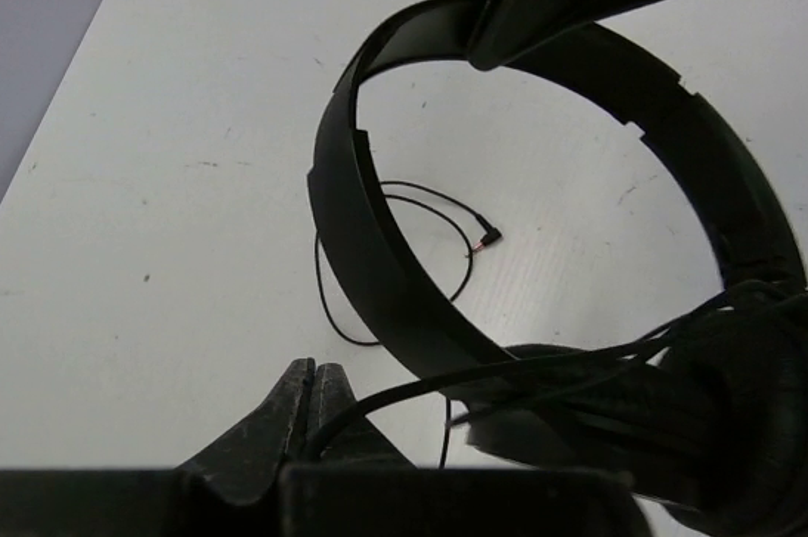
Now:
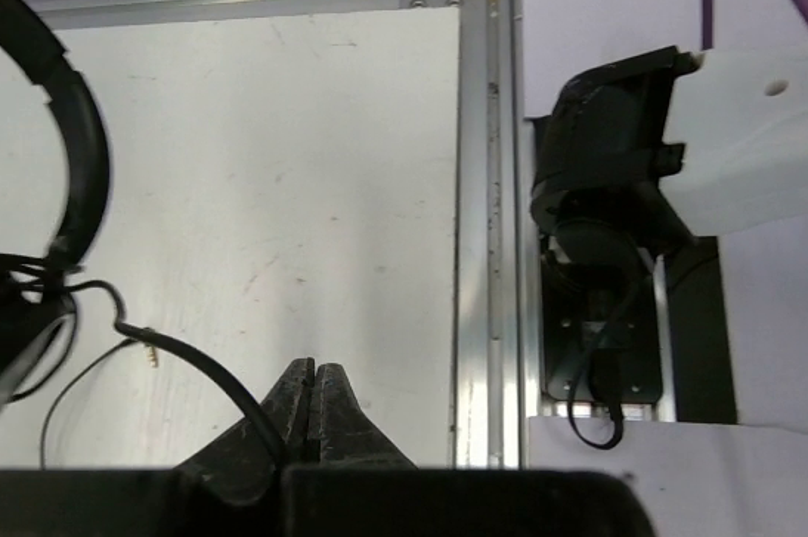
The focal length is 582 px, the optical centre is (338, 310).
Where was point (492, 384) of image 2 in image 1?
out of view
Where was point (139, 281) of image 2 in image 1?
[498, 169]
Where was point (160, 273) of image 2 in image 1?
[522, 165]
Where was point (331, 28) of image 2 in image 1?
out of view
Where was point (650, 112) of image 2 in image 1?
moved
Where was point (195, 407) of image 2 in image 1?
[538, 310]
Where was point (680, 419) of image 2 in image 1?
out of view
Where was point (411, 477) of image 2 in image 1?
on the gripper
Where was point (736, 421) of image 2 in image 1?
out of view
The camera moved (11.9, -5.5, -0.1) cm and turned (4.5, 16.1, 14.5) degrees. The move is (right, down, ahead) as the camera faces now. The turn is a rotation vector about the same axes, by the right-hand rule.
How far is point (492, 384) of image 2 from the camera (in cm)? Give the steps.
In image 1: out of view, so can't triangulate
Depth by eye ≈ 38.4 cm
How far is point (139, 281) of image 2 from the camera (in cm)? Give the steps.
In image 1: (498, 169)
Lens distortion: small
Corrected for the turn = (498, 169) rotated by (-4.5, -16.1, -14.5) degrees = (298, 206)
Parallax in x = 298 - 139 = 159 px
Pixels from centre = 298 - 338 = -40 px
Depth = (focal length × move right - pixels from centre × move ahead) / parallax = (582 × 11.9 - (-40) × (-0.1)) / 159 = (6925.8 - 4) / 159 = 6921.8 / 159 = 43.5 cm
